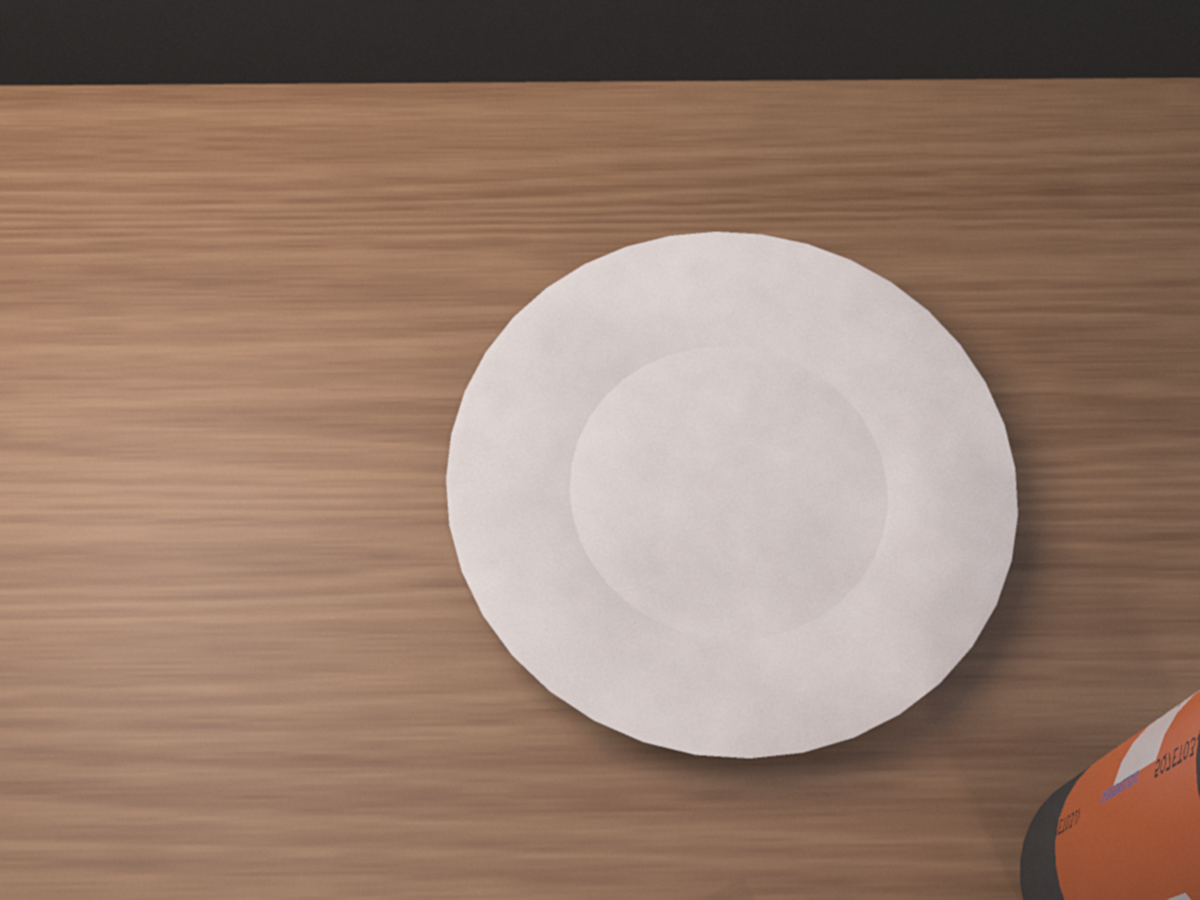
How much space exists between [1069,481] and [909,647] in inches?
3.69

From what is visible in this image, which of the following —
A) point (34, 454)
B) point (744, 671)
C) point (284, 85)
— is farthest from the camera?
point (284, 85)

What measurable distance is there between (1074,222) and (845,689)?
0.711 ft

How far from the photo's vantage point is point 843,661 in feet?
1.59

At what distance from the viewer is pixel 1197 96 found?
1.953 feet

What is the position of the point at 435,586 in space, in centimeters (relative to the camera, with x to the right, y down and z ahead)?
(-5.7, 4.7, 50.7)

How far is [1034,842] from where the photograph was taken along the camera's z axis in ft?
1.50

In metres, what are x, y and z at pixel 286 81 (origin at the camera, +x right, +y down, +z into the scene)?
(-0.154, -0.181, 0.720)

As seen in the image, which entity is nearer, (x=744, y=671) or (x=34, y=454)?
(x=744, y=671)

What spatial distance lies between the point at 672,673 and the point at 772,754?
0.138 ft

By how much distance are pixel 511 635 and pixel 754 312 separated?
0.15 metres

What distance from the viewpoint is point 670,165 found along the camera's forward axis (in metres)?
0.58

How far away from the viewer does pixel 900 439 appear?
1.716ft

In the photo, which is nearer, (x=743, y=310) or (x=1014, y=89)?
(x=743, y=310)

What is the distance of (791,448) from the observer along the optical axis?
1.722 ft

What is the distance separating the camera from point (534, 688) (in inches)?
19.37

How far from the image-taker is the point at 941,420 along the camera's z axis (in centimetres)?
52.1

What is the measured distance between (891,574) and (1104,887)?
13.6 cm

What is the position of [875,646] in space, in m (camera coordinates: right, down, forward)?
(0.092, 0.065, 0.487)

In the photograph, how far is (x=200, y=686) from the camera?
492 mm

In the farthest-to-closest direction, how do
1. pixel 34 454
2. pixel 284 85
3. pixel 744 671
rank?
1. pixel 284 85
2. pixel 34 454
3. pixel 744 671

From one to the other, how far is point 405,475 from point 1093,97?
318 mm
